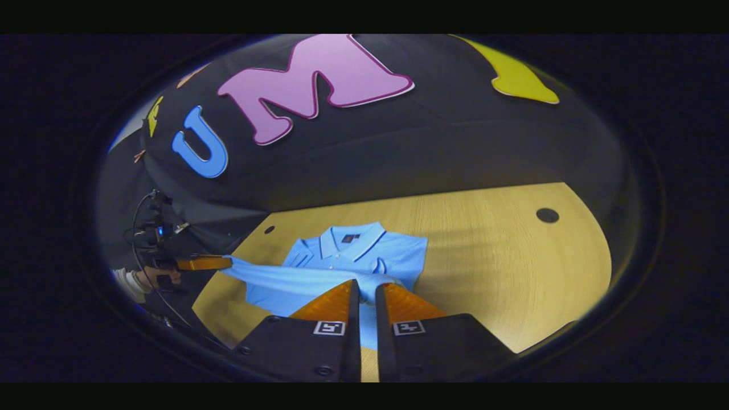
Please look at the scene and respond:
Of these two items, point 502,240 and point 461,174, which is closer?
point 502,240

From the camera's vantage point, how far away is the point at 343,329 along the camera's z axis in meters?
0.07

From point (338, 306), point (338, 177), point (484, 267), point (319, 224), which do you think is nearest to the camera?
point (338, 306)

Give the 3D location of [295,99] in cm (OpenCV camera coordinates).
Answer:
(-12.4, -24.2, 21.0)

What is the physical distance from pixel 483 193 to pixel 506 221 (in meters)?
0.14

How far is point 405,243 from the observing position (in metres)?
0.37

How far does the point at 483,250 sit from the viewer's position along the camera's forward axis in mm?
277

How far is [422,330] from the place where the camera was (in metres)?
0.06

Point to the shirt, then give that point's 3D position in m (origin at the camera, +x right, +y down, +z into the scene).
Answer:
(353, 256), at (-0.026, 0.097, 0.385)

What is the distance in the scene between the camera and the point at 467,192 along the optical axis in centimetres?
43.2

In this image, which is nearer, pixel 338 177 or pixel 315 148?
pixel 315 148

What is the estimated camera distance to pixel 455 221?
1.218 ft

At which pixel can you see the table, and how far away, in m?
(500, 251), 0.253 m

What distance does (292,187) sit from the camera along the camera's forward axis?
48.6 cm

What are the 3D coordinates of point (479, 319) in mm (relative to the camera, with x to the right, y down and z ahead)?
(184, 183, 172)

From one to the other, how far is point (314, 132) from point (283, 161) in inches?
5.42

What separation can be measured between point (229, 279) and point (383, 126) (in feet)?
2.30

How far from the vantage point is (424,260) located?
1.046 feet

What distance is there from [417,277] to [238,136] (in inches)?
20.97
